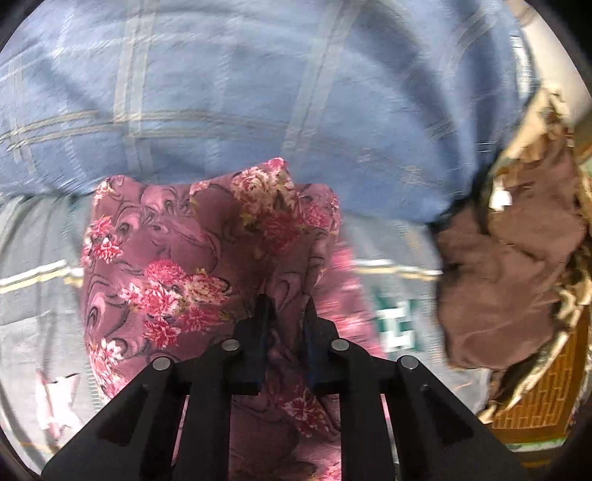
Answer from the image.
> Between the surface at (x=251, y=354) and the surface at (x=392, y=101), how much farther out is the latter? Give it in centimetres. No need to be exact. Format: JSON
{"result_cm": 12}
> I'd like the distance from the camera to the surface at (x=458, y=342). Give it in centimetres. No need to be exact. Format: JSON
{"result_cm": 29}
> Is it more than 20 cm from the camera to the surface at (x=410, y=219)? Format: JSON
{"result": true}
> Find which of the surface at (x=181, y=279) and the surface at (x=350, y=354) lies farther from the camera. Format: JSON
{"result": "surface at (x=181, y=279)"}
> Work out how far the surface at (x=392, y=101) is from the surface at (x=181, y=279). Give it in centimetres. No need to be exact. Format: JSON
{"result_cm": 26}
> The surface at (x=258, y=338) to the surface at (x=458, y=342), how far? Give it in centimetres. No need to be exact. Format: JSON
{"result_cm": 39}
